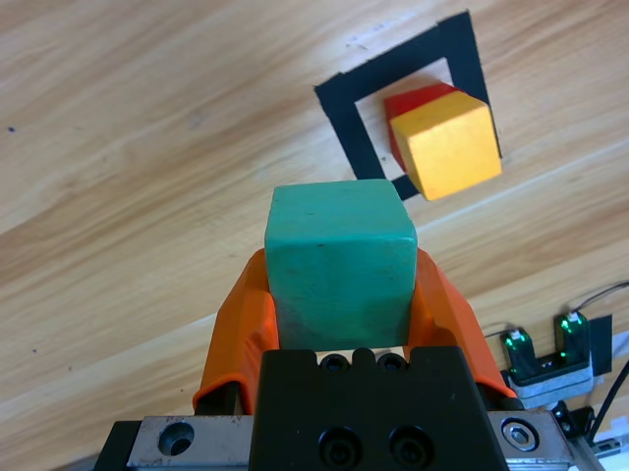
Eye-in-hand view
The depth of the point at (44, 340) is 0.341 meters.
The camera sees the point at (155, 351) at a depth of 0.355 meters.
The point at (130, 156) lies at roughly 0.262 meters from the camera.
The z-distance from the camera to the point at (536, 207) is 0.299 meters.
